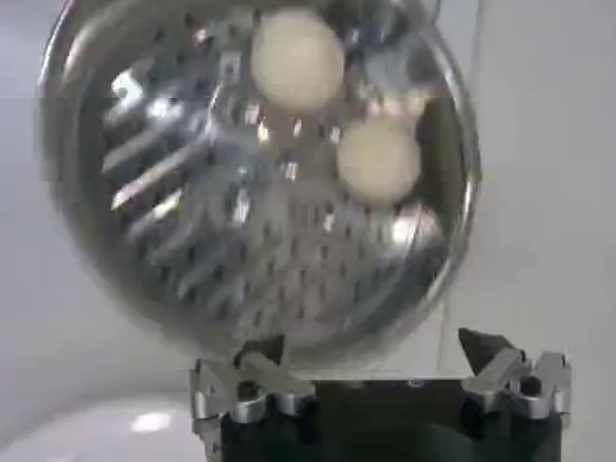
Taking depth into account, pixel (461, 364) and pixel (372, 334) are 0.303 m apart.
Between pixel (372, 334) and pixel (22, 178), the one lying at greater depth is pixel (22, 178).
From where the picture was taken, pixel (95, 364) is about 0.420 m away.
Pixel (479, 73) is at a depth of 0.613 m.
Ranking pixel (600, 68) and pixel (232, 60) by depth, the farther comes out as pixel (600, 68).
